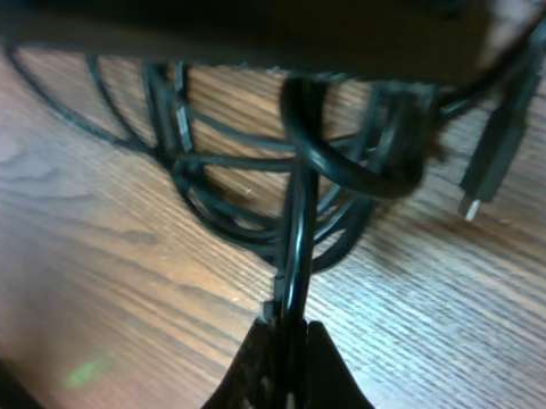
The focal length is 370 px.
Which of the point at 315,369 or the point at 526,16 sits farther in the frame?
the point at 526,16

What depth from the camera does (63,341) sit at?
0.26 m

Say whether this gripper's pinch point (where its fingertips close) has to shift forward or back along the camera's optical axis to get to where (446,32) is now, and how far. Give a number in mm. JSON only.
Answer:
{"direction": "back", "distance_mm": 38}

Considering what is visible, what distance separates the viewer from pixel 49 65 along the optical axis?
0.20 meters

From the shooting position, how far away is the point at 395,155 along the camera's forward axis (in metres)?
0.09

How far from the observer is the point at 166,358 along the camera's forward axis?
20.3 cm

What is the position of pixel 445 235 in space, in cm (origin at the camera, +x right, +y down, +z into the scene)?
(5.4, 1.0, 11.2)

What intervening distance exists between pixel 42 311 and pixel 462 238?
0.902 ft

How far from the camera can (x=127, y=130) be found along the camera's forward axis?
17.5 centimetres

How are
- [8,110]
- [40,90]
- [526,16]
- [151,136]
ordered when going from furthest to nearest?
1. [8,110]
2. [40,90]
3. [151,136]
4. [526,16]

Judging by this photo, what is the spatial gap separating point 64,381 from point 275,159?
0.25m

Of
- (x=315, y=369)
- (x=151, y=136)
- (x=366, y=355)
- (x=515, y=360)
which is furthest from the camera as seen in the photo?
(x=151, y=136)

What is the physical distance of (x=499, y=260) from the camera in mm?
106

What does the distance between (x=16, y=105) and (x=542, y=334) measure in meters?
0.27

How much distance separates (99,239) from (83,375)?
112 mm

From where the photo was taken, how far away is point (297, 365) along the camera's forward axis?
7.6 cm

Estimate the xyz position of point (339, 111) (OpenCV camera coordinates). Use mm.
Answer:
(22, -31, 121)

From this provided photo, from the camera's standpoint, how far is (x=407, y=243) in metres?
0.12

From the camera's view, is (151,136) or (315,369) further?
(151,136)

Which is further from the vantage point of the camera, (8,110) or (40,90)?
(8,110)

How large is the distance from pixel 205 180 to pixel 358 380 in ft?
0.33

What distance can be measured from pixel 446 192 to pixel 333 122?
0.140ft

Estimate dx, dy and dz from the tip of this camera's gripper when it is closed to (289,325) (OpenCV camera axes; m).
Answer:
(-0.003, -0.007, -0.010)

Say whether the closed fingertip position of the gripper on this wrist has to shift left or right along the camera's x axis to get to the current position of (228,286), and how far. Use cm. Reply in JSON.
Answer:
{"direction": "left", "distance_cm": 2.6}

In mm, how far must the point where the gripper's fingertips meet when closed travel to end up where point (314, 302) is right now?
51

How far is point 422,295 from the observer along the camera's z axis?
0.396 feet

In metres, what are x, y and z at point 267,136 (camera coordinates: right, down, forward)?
(-0.002, -0.025, 0.138)
